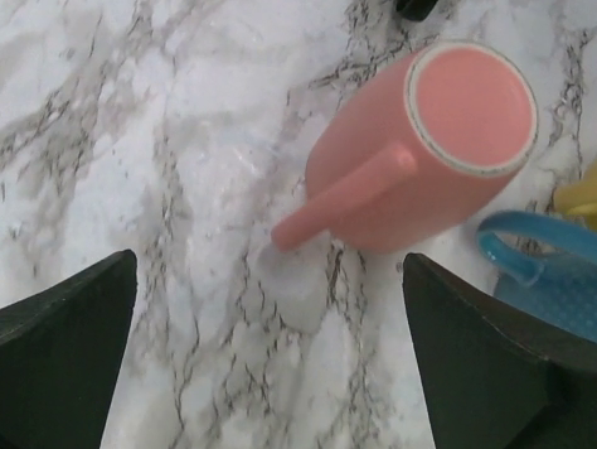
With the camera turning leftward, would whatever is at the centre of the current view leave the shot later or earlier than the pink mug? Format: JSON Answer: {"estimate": "later"}
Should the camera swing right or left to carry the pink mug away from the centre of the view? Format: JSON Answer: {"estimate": "left"}
